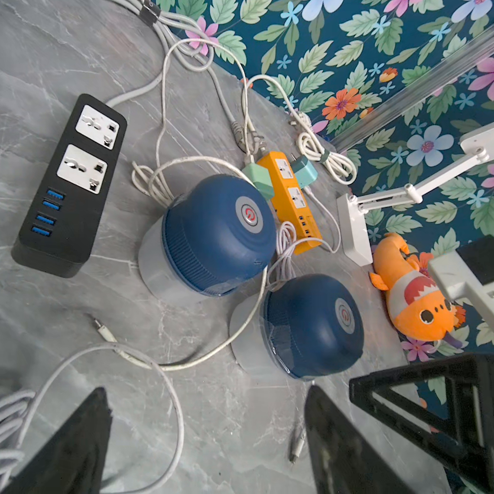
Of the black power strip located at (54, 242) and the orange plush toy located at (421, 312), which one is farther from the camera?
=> the orange plush toy
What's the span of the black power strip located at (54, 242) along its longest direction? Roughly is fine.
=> roughly 6 inches
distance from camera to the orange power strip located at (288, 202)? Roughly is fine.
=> roughly 18 inches
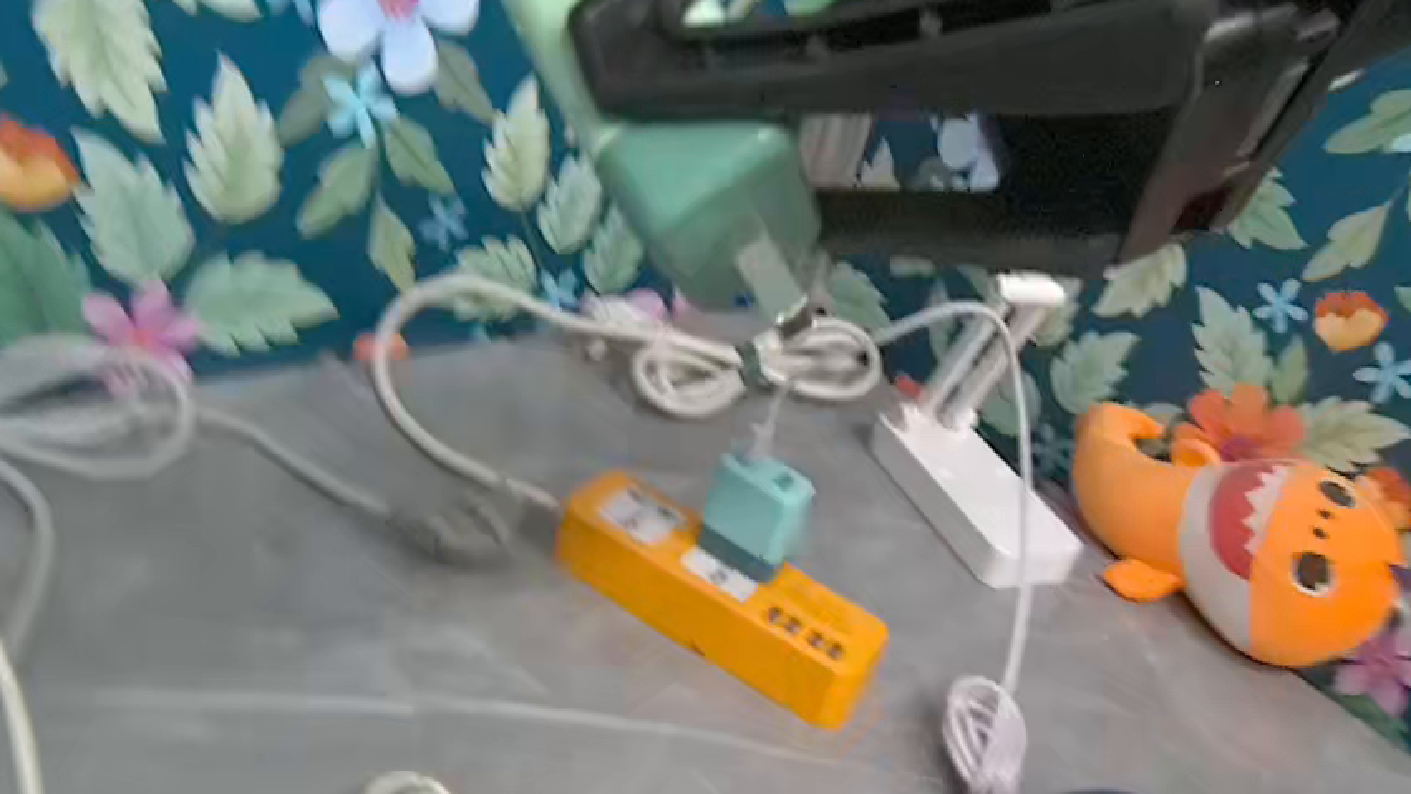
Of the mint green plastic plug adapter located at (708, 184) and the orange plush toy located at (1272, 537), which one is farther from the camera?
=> the orange plush toy
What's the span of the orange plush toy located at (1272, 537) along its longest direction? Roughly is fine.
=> roughly 8 inches
